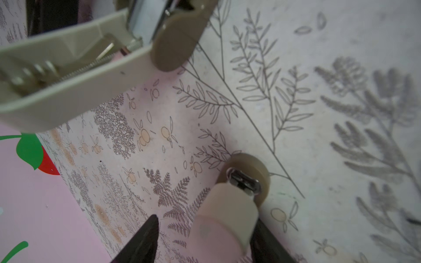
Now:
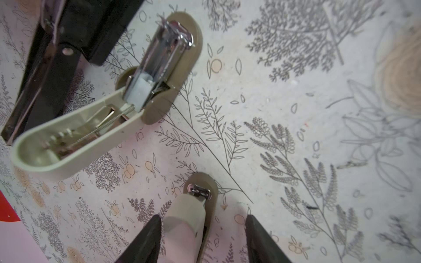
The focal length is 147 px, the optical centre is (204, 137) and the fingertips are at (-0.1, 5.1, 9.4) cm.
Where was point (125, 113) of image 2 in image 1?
[129, 49]
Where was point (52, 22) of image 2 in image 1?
out of view
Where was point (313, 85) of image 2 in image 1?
out of view
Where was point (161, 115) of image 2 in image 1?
[181, 61]
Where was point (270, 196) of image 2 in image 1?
[338, 192]
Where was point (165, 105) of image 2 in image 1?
[186, 45]
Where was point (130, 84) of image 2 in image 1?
[135, 4]
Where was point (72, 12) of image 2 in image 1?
out of view
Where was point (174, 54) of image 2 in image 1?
out of view
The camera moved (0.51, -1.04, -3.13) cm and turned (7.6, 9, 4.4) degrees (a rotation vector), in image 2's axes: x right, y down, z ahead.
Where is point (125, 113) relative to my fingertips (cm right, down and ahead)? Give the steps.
Match in image 1: (129, 49)
Lens distortion: small
With the camera's turn undone = (129, 49) rotated by (-7.6, -9, -4.4) degrees = (97, 73)
Shift in y = 73 - 113 = -40 px
Pixels from centre = 73 - 137 = -64 px
Depth = (focal length * move down - pixels from centre * move ahead) / shift = (147 * (-1.04) - (-64) * (-3.13)) / (-40) = (-152.88 - 200.32) / (-40) = -353.2 / (-40) = 8.8 cm
Right of the camera = (x - centre x) * depth / focal length = (125 - 204) * 8.8 / 147 = -4.7 cm
Down from the camera = (y - centre y) * depth / focal length = (113 - 137) * 8.8 / 147 = -1.4 cm
From the fingertips = (right, down, depth) - fingertips = (-4.7, -1.4, 8.8) - (-0.1, 5.1, 9.4) = (-4.6, -6.5, -0.6) cm
Is that point where the fingertips would close? no
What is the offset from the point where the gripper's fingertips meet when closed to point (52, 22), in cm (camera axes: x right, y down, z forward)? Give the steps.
Match in image 1: out of view, so can't triangulate
Depth by eye ~ 9.6 cm
Right of the camera ~ -9.9 cm
Down from the camera ~ -7.0 cm
From the fingertips = (right, down, depth) - fingertips = (-9.9, -7.0, 9.6) - (-0.1, 5.1, 9.4) = (-9.8, -12.1, 0.2) cm
Is that point where the fingertips would close? no
